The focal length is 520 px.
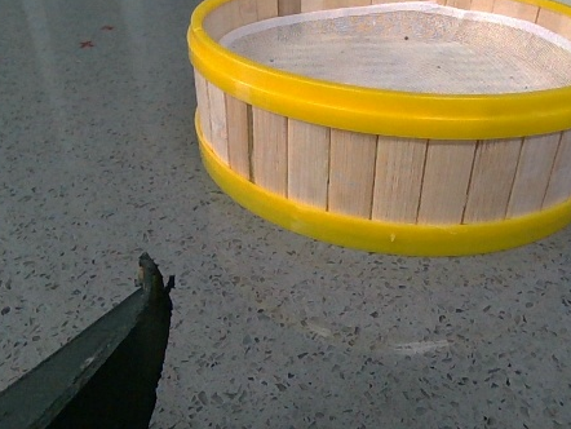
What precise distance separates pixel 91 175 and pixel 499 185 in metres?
0.183

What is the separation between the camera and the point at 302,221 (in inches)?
8.10

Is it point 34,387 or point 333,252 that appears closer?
point 34,387

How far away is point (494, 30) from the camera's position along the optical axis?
12.70 inches

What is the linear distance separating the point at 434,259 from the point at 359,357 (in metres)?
0.057

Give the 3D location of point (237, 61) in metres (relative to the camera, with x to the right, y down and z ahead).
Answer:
(-0.018, -0.058, 0.194)

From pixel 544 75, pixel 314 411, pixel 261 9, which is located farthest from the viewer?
pixel 261 9

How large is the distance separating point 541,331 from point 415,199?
62 millimetres

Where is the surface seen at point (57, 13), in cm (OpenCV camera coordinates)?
(-21.1, -18.7, 48.9)

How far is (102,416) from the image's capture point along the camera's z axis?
8.0 centimetres

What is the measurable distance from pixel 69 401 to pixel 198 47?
17.3 centimetres

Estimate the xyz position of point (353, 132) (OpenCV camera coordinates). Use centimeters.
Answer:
(2.4, -2.8, 17.6)

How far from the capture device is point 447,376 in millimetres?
154

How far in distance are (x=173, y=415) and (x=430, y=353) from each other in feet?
0.257

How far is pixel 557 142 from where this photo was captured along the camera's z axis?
0.588ft

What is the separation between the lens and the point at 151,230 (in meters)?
0.215

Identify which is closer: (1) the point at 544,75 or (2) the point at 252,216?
(2) the point at 252,216

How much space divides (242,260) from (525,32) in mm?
238

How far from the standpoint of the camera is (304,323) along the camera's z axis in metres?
0.173

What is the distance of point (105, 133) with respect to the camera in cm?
28.5

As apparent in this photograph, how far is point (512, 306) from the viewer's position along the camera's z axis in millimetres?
177

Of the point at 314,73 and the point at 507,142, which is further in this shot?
the point at 314,73

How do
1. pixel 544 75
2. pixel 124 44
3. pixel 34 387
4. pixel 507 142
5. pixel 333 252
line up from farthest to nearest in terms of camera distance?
pixel 124 44 > pixel 544 75 > pixel 333 252 > pixel 507 142 > pixel 34 387
